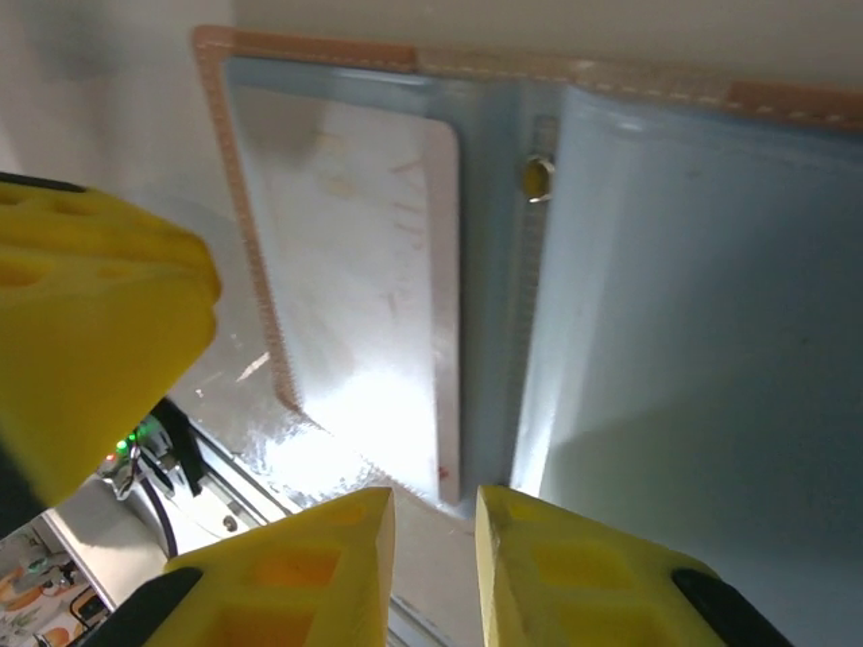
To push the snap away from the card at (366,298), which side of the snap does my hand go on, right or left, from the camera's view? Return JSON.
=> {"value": "left"}
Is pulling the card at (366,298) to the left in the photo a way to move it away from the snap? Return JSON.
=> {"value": "yes"}
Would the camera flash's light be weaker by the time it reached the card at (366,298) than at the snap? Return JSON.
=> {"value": "yes"}
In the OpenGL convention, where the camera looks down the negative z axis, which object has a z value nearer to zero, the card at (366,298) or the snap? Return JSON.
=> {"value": "the snap"}
